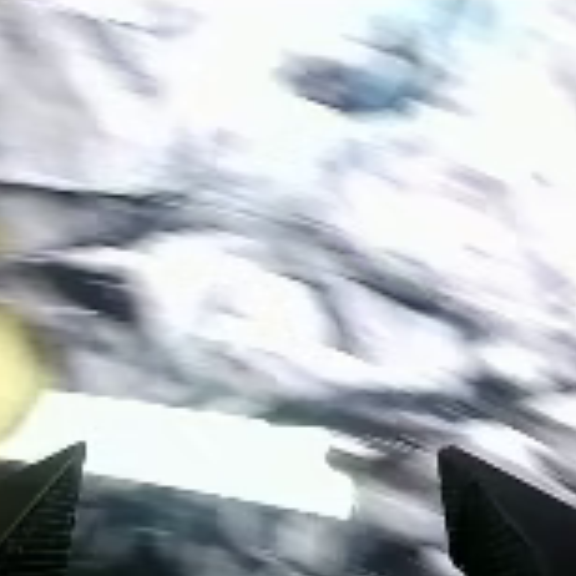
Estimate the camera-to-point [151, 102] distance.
36 centimetres.
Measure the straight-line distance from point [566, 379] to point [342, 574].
12 centimetres.
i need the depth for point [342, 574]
36 centimetres.
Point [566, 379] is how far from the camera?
34 centimetres.
